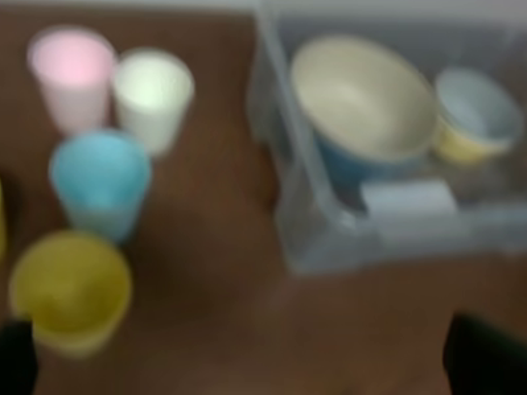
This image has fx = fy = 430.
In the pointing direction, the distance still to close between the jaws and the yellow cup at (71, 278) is 0.206 m.
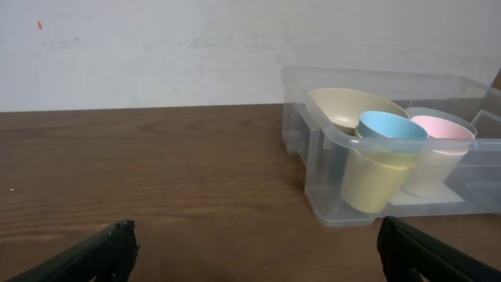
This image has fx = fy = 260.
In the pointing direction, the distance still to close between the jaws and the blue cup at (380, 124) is 0.221 m.
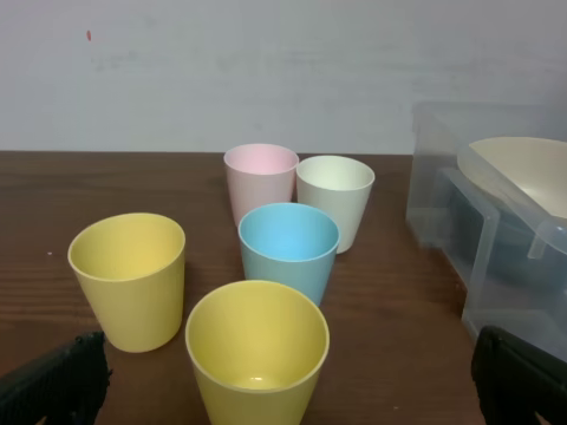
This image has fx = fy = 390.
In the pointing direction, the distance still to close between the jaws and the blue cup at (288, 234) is 0.211 m.
